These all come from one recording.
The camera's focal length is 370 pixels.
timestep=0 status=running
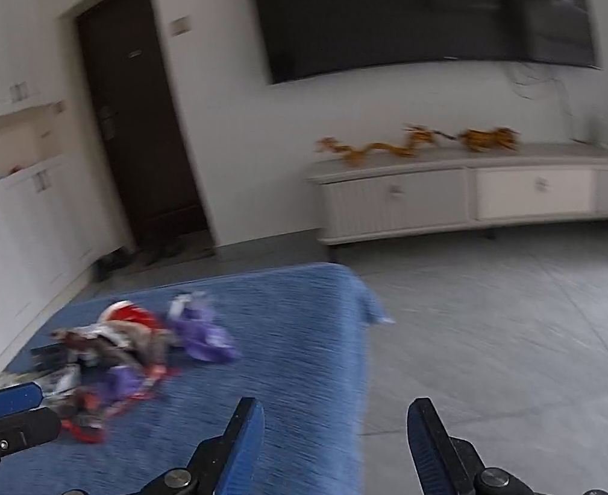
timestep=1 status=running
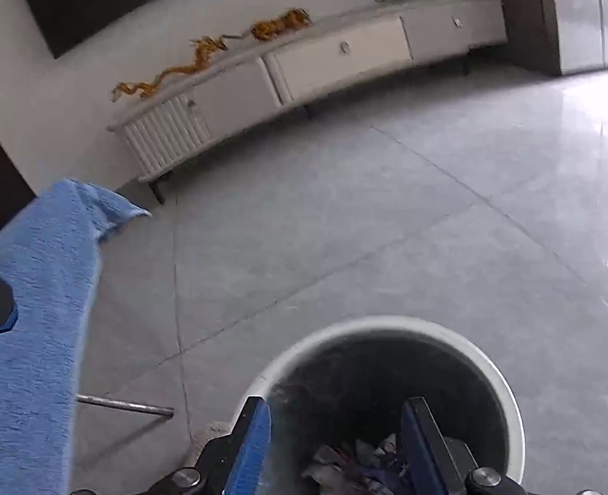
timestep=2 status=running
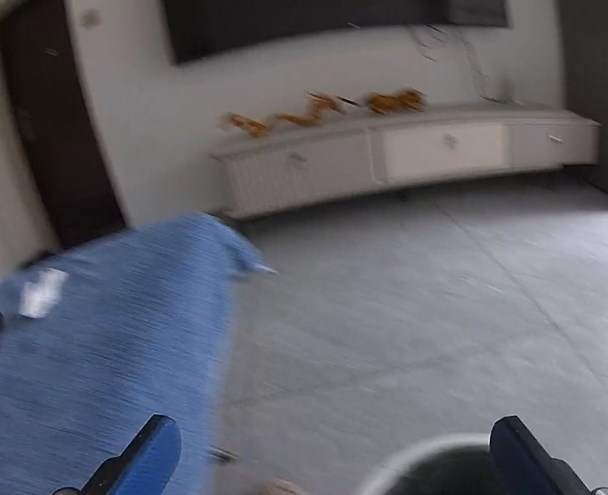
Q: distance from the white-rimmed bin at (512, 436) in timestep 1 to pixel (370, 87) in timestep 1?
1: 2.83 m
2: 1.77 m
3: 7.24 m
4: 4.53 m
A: 2
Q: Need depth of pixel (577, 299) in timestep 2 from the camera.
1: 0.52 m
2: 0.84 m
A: 2
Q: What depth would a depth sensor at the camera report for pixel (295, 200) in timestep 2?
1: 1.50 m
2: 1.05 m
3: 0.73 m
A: 1
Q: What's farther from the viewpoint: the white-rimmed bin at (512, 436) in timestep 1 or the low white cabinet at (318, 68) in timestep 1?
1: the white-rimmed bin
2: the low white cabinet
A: 2
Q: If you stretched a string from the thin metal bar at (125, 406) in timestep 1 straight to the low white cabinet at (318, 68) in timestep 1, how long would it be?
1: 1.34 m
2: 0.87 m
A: 1
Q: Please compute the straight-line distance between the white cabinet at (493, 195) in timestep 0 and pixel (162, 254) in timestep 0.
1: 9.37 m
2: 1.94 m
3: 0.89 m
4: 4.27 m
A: 2
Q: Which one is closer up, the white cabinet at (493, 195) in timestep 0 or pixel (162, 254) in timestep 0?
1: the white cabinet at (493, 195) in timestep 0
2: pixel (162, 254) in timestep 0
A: 1
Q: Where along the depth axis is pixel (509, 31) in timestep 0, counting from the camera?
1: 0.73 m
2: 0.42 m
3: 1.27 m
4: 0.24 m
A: 3
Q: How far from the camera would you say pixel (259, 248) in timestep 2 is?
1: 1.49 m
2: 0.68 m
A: 1
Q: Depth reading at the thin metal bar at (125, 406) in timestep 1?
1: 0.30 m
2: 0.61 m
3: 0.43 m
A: 2
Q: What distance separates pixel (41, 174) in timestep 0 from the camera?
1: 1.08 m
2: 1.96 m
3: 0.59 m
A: 2
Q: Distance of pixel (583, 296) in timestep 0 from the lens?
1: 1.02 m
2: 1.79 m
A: 1
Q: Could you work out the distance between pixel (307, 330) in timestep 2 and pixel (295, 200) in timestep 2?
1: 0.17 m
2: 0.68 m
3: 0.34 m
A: 2
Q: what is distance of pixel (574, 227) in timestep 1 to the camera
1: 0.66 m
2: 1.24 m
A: 1
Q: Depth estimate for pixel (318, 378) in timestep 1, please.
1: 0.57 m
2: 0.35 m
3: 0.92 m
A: 2
